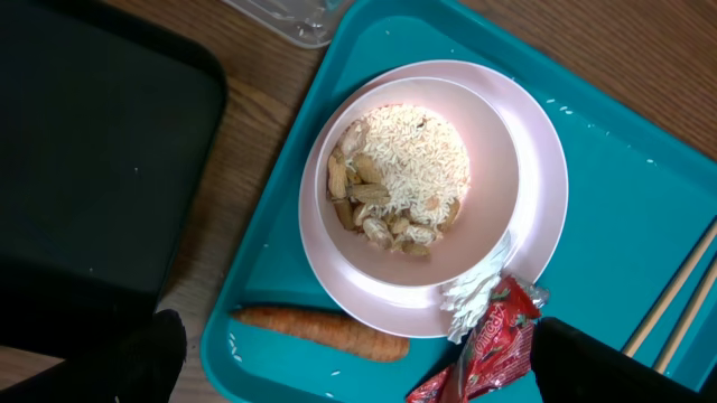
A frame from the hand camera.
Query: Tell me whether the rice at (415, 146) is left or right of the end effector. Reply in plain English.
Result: Horizontally, the rice at (415, 146) is offset from the gripper to the right.
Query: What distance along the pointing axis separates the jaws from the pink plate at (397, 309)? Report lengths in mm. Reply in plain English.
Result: Ignoring sideways offset, the pink plate at (397, 309) is ahead of the fingertips along the gripper's pointing direction by 130 mm.
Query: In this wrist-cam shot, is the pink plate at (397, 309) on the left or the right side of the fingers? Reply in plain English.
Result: To bring the tool in line with the pink plate at (397, 309), nudge it right.
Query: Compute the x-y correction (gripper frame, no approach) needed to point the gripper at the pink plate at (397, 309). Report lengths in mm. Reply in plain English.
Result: To center the pink plate at (397, 309) on the tool axis, the gripper moves 27 mm to the right and 112 mm down.
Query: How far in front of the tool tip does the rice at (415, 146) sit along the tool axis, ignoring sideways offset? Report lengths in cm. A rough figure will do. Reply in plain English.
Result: Depth-wise, along the approach, the rice at (415, 146) lies in front of the fingers by 15 cm.
